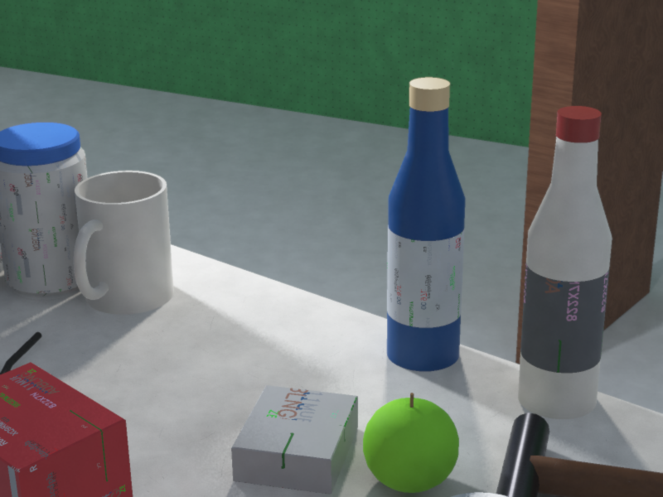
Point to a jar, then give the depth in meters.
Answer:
[40,206], 1.075 meters

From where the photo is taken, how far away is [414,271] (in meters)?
0.953

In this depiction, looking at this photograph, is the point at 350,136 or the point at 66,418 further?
the point at 350,136

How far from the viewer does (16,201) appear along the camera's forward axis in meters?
1.075

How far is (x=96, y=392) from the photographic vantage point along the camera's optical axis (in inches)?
37.96

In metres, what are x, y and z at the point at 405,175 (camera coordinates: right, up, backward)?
(0.057, 0.056, -0.938)

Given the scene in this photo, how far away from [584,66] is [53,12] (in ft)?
9.650

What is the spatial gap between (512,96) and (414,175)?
330.2 cm

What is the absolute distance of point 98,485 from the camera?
62.9 centimetres

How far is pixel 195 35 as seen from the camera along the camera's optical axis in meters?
4.649

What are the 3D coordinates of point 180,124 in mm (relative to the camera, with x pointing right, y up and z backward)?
(-548, 449, -4451)

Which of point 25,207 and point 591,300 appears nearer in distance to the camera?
point 591,300

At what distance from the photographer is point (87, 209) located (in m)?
1.051

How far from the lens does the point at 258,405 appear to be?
0.890m

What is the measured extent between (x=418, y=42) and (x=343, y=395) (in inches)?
135.75

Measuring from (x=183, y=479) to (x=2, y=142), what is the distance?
1.257 feet

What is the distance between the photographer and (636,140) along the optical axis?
2857 mm

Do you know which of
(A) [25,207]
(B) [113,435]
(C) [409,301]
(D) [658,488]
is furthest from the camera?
(A) [25,207]
